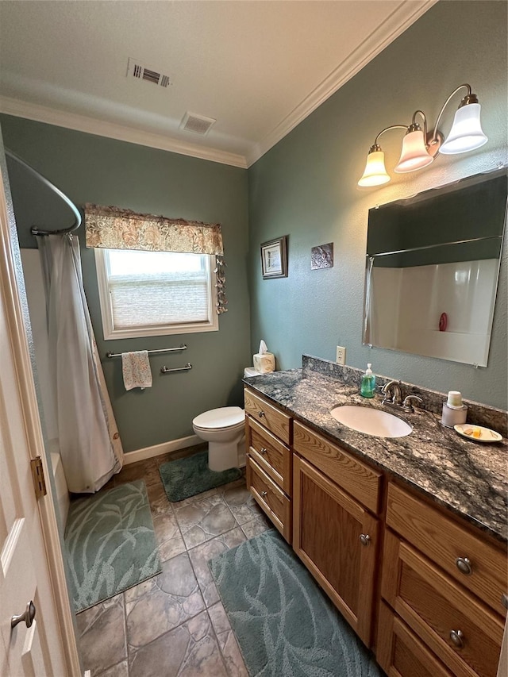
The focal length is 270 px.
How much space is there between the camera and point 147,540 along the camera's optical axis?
5.42ft

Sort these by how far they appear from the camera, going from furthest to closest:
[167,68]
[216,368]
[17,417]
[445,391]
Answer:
[216,368], [167,68], [445,391], [17,417]

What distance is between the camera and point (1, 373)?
1.88ft

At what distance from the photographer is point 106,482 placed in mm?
2154

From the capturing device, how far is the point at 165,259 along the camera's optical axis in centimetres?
236

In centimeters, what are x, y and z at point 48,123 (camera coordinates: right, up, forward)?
(-140, 147, 185)

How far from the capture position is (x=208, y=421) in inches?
86.7

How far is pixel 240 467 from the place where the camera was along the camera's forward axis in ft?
7.61

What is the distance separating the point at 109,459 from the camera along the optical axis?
6.89 ft

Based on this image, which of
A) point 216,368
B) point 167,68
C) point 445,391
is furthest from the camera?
point 216,368

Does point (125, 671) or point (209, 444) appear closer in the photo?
point (125, 671)

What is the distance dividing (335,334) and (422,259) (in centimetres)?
65

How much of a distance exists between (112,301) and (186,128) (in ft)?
4.70

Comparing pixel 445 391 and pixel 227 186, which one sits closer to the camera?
pixel 445 391

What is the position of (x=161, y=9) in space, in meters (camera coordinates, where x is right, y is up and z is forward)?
(-0.41, 1.45, 1.20)

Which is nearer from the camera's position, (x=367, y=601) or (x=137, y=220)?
(x=367, y=601)

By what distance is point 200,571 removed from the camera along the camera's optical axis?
1.47 m

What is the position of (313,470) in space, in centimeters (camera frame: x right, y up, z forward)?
(27, -60, 124)

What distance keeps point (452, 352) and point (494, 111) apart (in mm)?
930

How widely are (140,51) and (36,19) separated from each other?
0.44m

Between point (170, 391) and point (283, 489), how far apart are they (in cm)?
141

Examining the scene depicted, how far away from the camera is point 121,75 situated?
1546 millimetres

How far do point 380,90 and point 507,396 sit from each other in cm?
156
